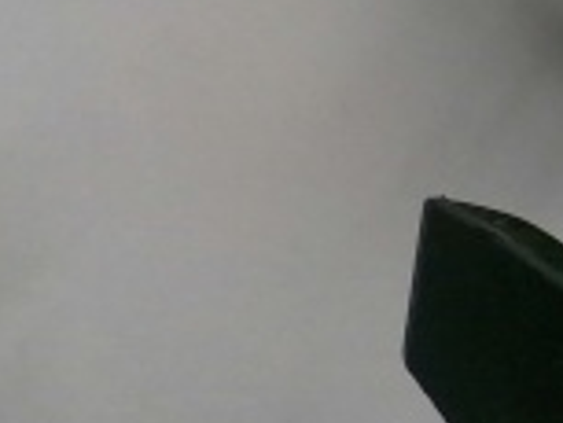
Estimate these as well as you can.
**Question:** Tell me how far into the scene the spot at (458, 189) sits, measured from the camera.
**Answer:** 29.1 cm.

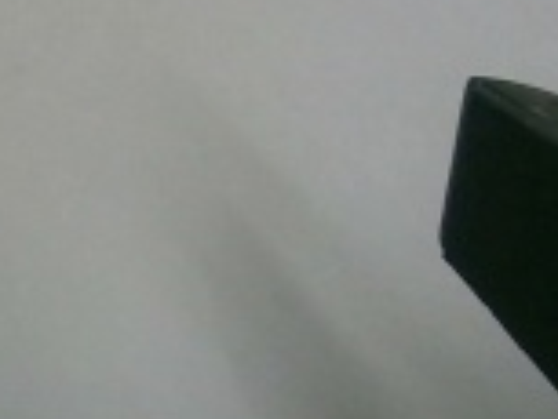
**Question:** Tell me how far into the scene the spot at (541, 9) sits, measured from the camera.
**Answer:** 18.8 cm.

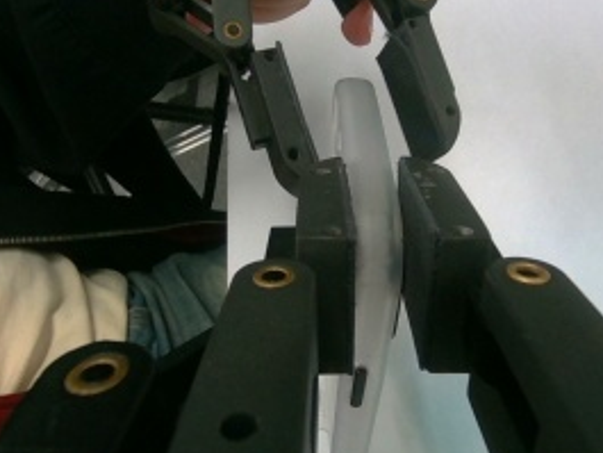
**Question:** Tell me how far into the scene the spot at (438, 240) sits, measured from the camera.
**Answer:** 7.5 cm.

